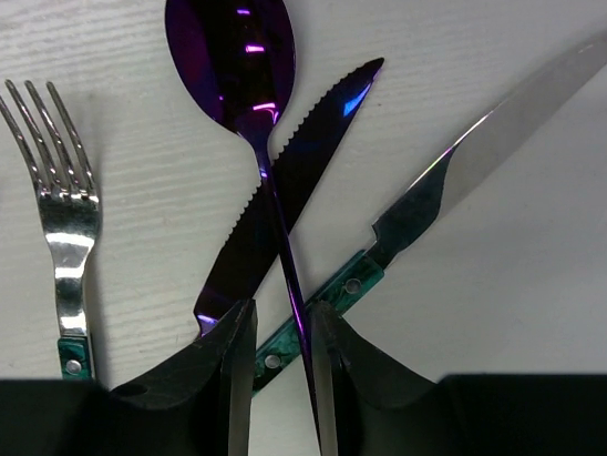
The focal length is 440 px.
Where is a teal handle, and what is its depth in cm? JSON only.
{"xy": [75, 350], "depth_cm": 17.6}
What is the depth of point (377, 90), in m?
0.15
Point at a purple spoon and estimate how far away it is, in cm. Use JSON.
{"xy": [230, 33], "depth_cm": 13.9}
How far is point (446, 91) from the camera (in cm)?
15.0
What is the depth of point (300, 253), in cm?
17.0
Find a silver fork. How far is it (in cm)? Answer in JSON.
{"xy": [62, 181], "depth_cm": 16.2}
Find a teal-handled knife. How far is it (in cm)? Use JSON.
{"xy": [508, 125], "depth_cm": 15.3}
